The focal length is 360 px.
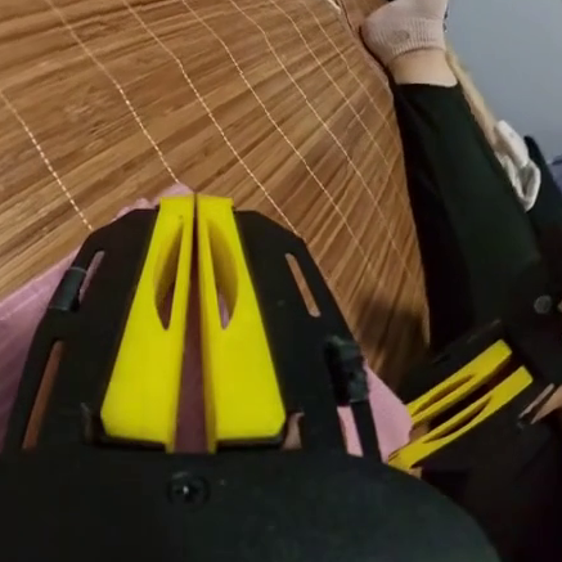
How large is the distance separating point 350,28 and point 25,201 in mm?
524

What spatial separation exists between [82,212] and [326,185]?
0.217m

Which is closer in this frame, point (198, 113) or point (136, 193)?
point (136, 193)

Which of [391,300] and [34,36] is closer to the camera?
[34,36]

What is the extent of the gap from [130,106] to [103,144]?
3.6 centimetres

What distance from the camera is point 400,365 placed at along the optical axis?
37.0 cm

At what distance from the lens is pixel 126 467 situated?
0.052m

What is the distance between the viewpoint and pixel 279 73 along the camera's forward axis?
0.307m

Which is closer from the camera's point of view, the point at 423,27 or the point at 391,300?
the point at 391,300

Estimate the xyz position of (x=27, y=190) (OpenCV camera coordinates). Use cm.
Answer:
(-12.0, -4.0, 14.1)

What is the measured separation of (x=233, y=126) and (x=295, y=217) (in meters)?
0.084

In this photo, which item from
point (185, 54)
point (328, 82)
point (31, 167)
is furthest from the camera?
point (328, 82)

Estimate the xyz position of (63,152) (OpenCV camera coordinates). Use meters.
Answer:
(-0.111, -0.065, 0.156)

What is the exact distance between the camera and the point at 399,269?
400mm

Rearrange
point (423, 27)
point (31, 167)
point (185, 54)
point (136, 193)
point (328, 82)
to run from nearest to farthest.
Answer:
1. point (31, 167)
2. point (136, 193)
3. point (185, 54)
4. point (328, 82)
5. point (423, 27)

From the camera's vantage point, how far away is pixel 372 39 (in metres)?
0.507

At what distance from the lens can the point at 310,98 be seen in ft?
1.099

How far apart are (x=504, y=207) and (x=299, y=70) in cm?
30.8

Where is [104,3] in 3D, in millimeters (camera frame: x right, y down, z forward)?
(-115, -193, 183)

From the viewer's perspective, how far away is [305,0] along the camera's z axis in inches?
15.22

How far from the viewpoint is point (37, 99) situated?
0.147m

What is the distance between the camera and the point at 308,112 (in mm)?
326

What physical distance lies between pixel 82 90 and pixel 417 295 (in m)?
0.395
